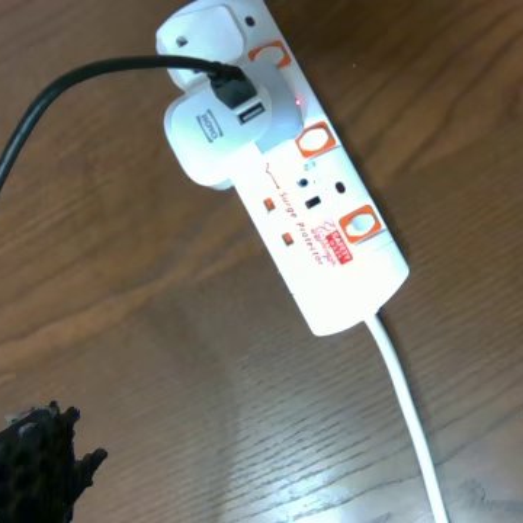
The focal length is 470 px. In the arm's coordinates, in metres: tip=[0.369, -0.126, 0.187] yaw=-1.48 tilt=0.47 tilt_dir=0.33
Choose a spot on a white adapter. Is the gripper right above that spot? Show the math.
White adapter: pixel (211, 124)
Where the gripper would land: (328, 329)
Gap right in the picture ~ -0.057 m
Gap up in the picture ~ 0.106 m
Picture right, in the arm's axes = (cos(yaw), sin(yaw)) = (cos(-1.48), sin(-1.48)) = (0.091, -0.996)
Picture up, in the arm's axes = (-sin(yaw), cos(yaw)) = (0.996, 0.091)
Move = gap right * picture right + gap up * picture up = -0.057 * (0.091, -0.996) + 0.106 * (0.996, 0.091) = (0.100, 0.066) m
Target = tip + move = (0.369, -0.126) + (0.100, 0.066) = (0.469, -0.060) m
Length of the move = sqrt(0.100**2 + 0.066**2) = 0.120 m
Lined up (within 0.02 m)? 0.120 >= 0.02, so no
